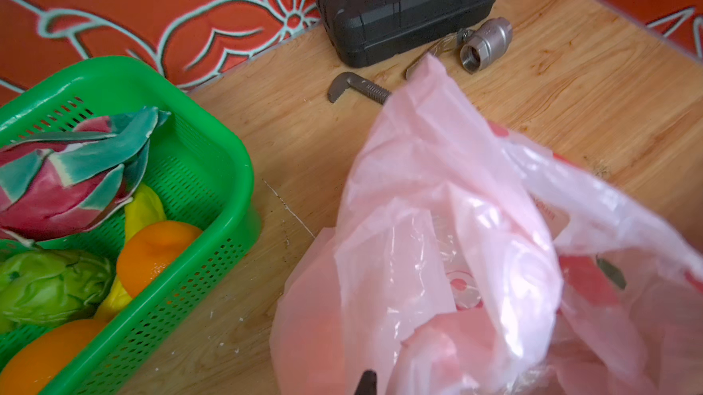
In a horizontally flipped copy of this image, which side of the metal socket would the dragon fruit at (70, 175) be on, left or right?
right

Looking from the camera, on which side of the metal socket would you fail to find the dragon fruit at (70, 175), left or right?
right

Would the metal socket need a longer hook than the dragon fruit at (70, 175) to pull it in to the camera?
yes

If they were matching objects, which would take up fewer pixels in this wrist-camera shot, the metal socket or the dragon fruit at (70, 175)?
the metal socket

